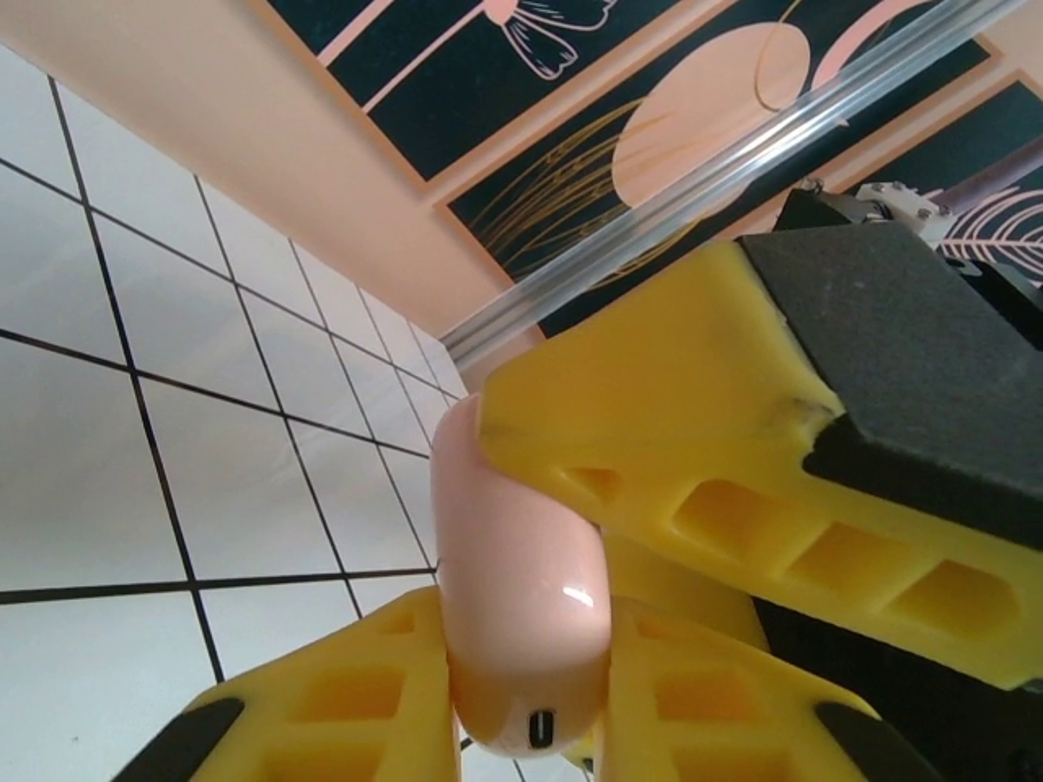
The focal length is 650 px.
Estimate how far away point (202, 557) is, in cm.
25.5
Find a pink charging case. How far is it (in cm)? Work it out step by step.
Position in the image: (522, 619)
Edge pixels: (438, 582), (606, 562)
Span in the image = sqrt((606 - 438)^2 + (582 - 562)^2) = 169 px
Physical span ≈ 2.0 cm
Distance from the camera = focal length * physical span / span in the image = 650 * 2.0 / 169 = 7.7 cm
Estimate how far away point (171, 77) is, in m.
0.412
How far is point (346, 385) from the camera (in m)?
0.472
